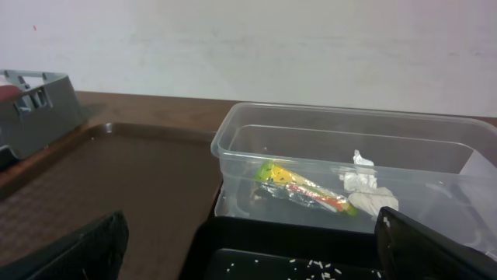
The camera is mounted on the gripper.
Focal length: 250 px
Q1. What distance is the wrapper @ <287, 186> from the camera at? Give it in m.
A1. Looking through the camera, the wrapper @ <287, 186> is about 0.282 m away.

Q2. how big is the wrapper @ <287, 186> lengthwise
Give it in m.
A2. Judging from the image, the wrapper @ <287, 186> is about 0.103 m long.

